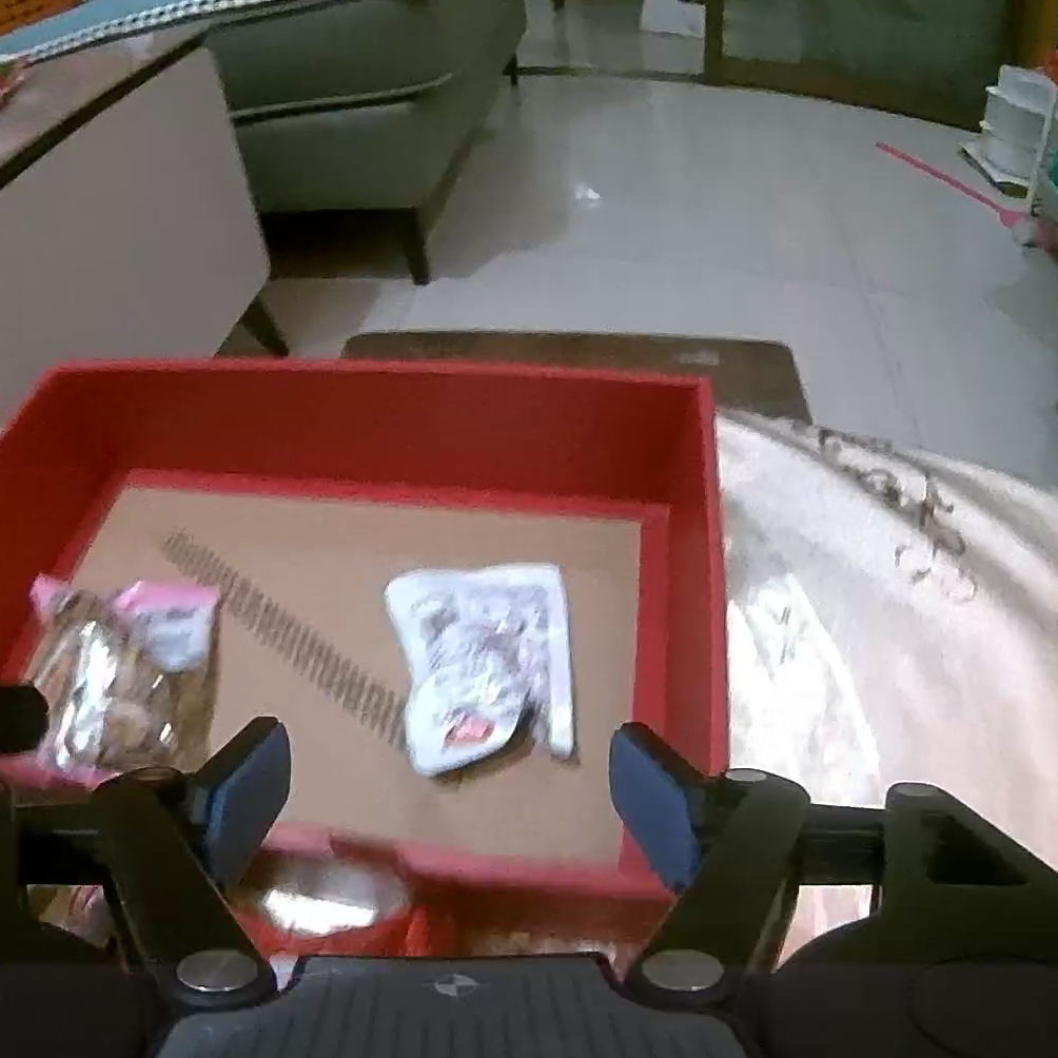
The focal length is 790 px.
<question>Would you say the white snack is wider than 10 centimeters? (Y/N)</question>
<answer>N</answer>
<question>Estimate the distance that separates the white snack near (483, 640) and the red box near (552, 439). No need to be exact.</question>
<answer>9 centimeters</answer>
